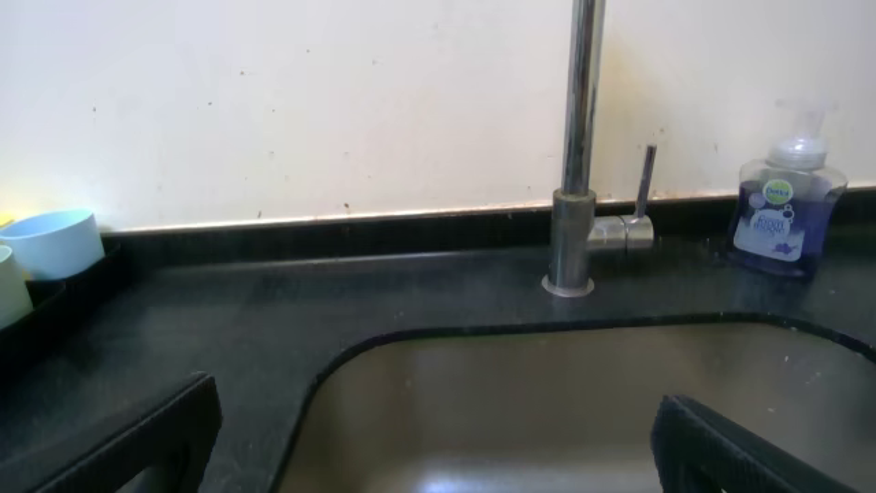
how far do I still have to push forward to be even with the tap at <582, 151>
Roughly is fine.
Answer: Roughly 32 centimetres.
I need to center on the tap at <582, 151>. Shift left or right?
Answer: Right.
